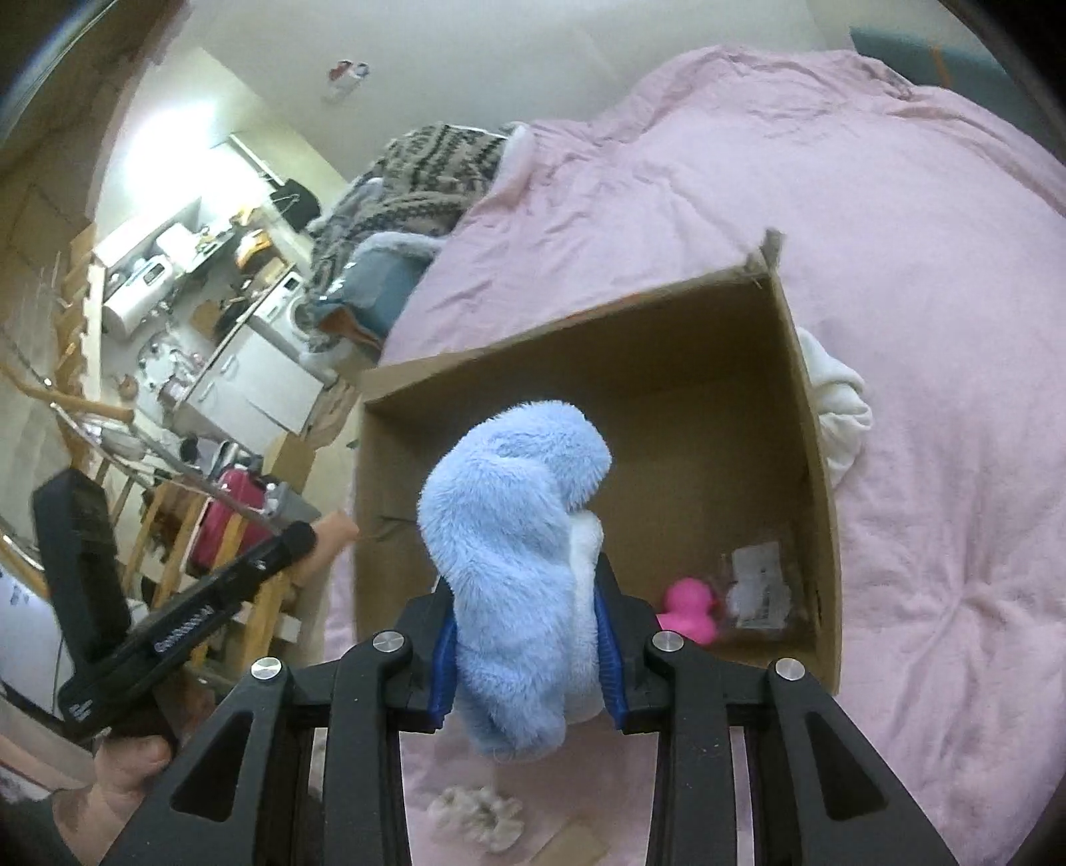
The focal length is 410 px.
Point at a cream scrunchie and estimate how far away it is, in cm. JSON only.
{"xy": [477, 813], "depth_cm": 19.2}
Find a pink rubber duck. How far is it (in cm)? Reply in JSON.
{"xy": [690, 610], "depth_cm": 20.5}
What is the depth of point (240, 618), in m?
1.258
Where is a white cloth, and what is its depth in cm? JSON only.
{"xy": [837, 400], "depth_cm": 20.6}
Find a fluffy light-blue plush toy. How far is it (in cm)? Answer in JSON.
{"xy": [514, 560], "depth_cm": 9.0}
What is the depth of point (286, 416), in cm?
237.7
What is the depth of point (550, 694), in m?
0.084
